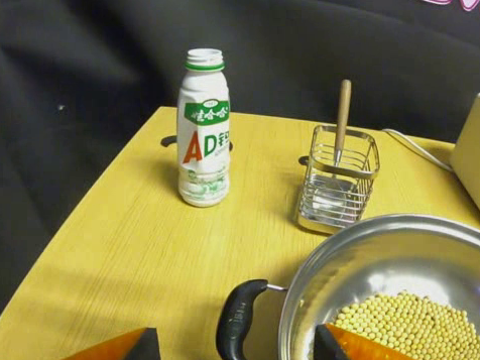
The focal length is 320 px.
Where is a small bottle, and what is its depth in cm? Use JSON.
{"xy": [203, 92], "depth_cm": 30.4}
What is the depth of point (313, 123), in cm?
61.7
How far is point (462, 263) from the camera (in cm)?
25.8
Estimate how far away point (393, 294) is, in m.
0.27
